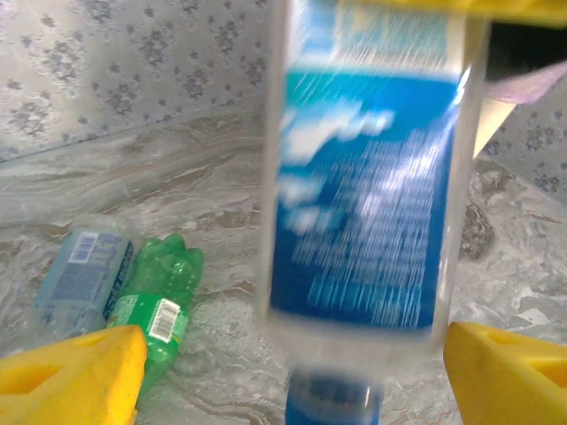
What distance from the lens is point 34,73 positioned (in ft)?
1.351

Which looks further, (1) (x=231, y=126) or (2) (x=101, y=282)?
(1) (x=231, y=126)

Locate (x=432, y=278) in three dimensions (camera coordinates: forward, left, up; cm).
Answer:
(8.1, -3.4, -1.5)

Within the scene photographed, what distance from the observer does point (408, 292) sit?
8.1 cm

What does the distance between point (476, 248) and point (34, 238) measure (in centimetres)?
51.5

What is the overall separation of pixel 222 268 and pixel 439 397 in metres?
0.240

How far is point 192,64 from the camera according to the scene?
52.7 centimetres

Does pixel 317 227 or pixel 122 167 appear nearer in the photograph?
pixel 317 227

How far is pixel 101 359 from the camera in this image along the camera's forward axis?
0.243ft

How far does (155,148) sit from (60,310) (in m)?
0.278

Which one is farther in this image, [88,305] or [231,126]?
[231,126]

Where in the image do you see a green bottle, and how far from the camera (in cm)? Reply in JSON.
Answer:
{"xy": [159, 305], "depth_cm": 27.3}

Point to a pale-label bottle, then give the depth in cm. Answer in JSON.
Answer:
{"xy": [80, 274], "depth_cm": 28.2}

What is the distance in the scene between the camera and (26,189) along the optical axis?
1.331 ft

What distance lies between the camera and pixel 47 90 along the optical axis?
16.98 inches

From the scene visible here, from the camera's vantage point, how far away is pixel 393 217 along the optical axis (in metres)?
0.080

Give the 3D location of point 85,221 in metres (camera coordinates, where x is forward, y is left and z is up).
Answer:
(0.318, 0.187, -0.008)

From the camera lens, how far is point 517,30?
0.120m

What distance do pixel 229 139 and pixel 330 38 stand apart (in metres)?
0.460
